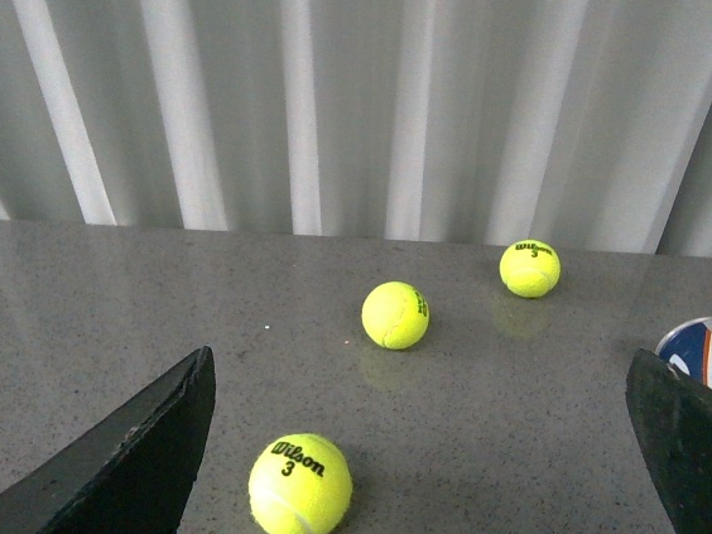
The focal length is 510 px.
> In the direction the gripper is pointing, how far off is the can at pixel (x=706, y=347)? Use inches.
7.6 inches
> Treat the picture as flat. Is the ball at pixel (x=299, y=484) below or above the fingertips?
below
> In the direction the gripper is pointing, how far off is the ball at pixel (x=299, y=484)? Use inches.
4.8 inches
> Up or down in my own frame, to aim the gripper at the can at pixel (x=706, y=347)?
down
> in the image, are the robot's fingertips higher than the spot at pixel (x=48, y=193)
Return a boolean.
false
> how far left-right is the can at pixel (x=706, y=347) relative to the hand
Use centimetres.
right 22.3 centimetres
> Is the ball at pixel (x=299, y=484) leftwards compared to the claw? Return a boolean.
true
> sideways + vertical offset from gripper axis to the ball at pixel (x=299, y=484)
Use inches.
left 2.1 inches, down 8.0 inches
